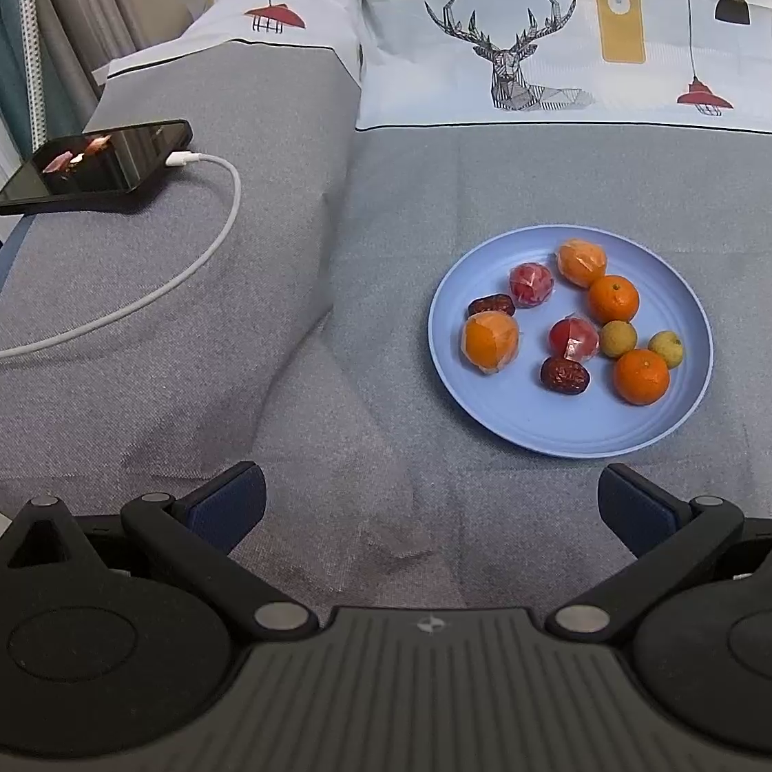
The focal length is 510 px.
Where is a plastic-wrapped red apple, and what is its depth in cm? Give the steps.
Position in the image: (532, 282)
Opposite edges: (510, 289), (553, 278)
Span in pixels = sqrt((553 - 510)^2 + (289 - 278)^2) = 44 px
True span ≈ 3.2 cm
Depth = focal length * true span / span in pixels = 510 * 3.2 / 44 = 37.1 cm
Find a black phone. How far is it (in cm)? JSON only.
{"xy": [107, 167], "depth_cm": 25.3}
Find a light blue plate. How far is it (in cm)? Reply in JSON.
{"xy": [589, 425], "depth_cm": 31.1}
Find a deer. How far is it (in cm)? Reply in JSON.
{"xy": [513, 92], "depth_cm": 55.6}
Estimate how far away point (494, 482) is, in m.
0.29
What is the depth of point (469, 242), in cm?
41.7
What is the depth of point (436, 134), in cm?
51.7
